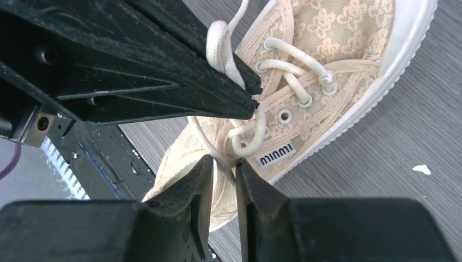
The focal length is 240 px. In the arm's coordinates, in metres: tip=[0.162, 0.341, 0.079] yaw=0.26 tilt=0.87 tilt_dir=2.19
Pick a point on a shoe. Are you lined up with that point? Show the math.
Shoe: at (328, 49)
Where the gripper would land if lowered straight down: (223, 162)
Error right in the picture ≈ 0.061 m
Error up in the picture ≈ 0.072 m
Picture right, in the arm's axes = (cos(yaw), sin(yaw)) = (cos(0.26), sin(0.26)) = (0.966, 0.257)
Picture up, in the arm's axes = (-sin(yaw), cos(yaw)) = (-0.257, 0.966)
Move = error right × picture right + error up × picture up = 0.061 × (0.966, 0.257) + 0.072 × (-0.257, 0.966) = (0.040, 0.085) m
New position = tip + move = (0.162, 0.341) + (0.040, 0.085) = (0.202, 0.426) m
Distance to move = √(0.040² + 0.085²) = 0.094 m
Lined up (within 0.02 m)? 0.094 ≥ 0.02, so no
